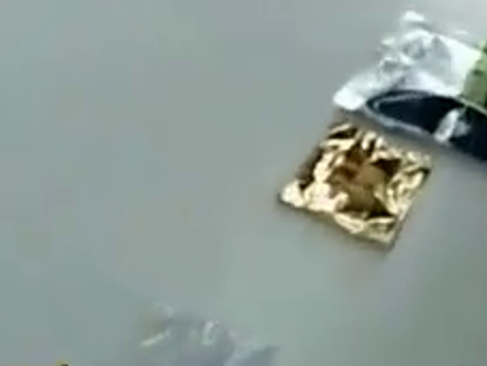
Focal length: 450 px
**Give your best guess for how wide the small gold packet is.
A. 9.4 centimeters
B. 6.0 centimeters
C. 14.6 centimeters
D. 3.8 centimeters**
B

